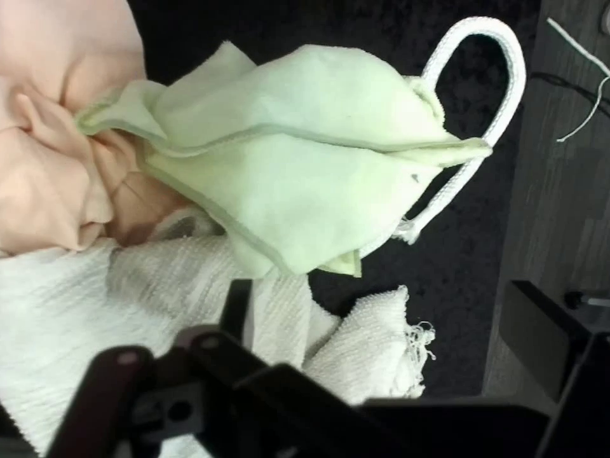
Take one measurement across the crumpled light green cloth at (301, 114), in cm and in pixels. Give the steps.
Actual size ≈ 12.6 cm
Opposite edges: (212, 217), (358, 49)
Size in pixels = √((358 − 212)² + (217 − 49)²) = 223 px
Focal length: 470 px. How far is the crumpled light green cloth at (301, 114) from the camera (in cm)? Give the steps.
Depth = focal length × actual size / size in pixels = 470 × 12.6 / 223 = 26.6 cm
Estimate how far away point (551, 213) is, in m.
1.761
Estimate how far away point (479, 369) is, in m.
0.479
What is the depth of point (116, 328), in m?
0.244
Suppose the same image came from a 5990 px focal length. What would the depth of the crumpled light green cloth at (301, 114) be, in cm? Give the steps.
Depth = focal length × actual size / size in pixels = 5990 × 12.6 / 223 = 338.4 cm
